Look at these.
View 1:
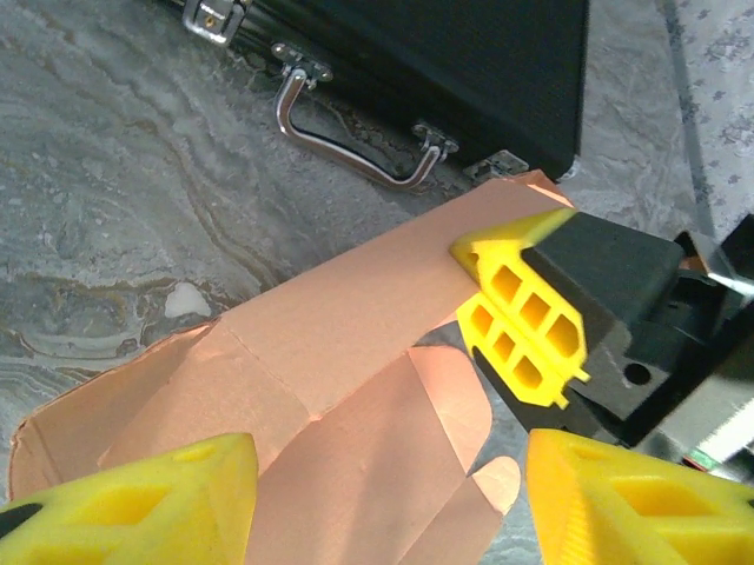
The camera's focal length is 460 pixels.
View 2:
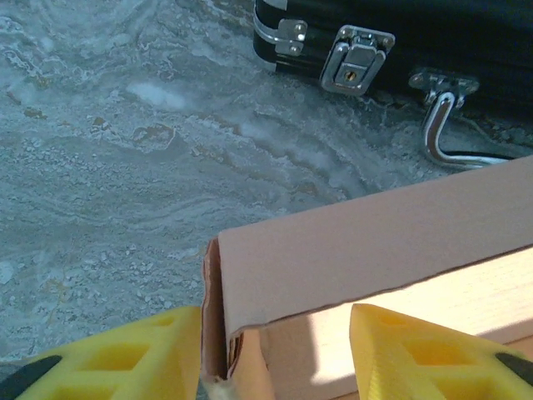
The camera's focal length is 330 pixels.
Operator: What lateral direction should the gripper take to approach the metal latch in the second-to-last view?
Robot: left
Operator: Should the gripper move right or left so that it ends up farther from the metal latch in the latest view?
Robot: left
